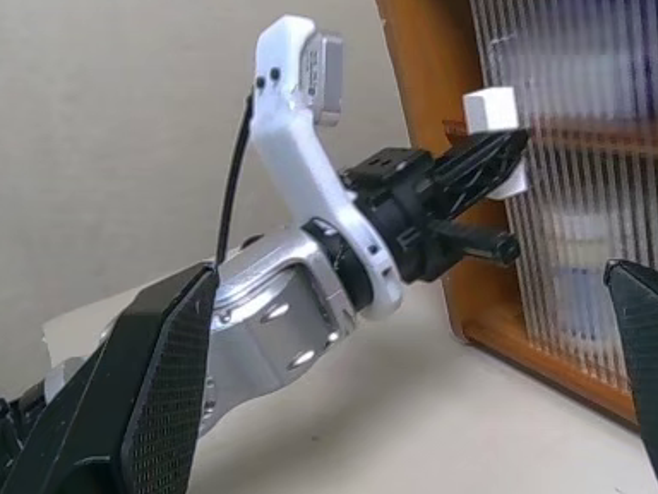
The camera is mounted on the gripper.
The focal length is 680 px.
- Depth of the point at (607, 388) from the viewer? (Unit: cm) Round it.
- 35 centimetres
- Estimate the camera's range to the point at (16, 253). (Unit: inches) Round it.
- 34 inches
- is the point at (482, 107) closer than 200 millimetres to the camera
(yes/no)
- no
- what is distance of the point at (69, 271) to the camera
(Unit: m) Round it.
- 0.88 metres
